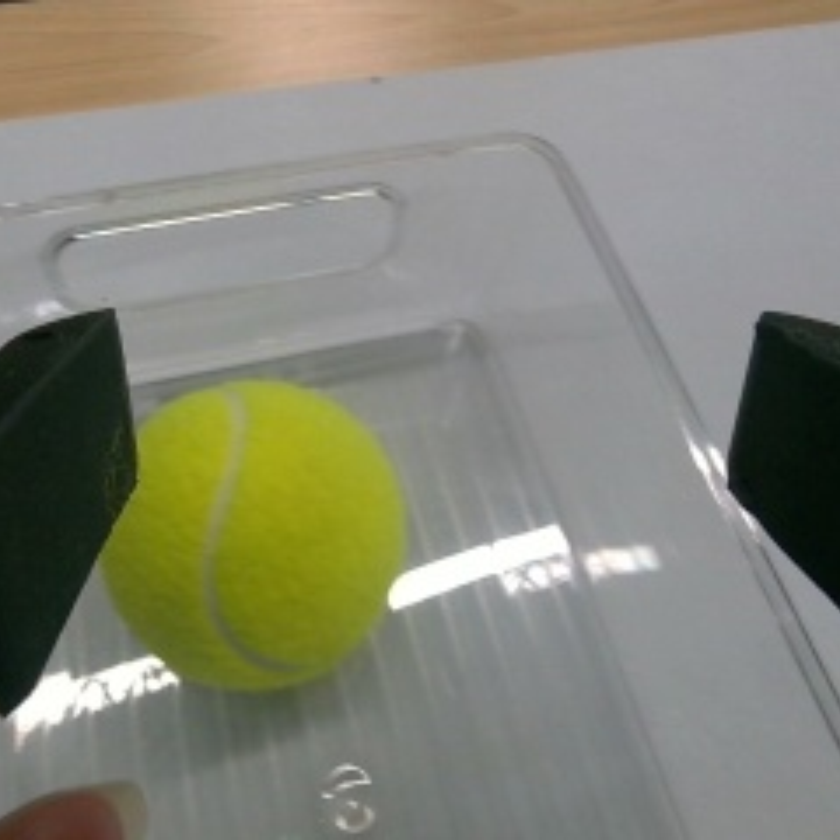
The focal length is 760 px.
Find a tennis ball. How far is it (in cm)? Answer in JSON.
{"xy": [253, 551], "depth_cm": 14.6}
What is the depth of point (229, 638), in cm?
14.9
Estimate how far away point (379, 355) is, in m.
0.236
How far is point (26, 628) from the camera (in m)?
0.074
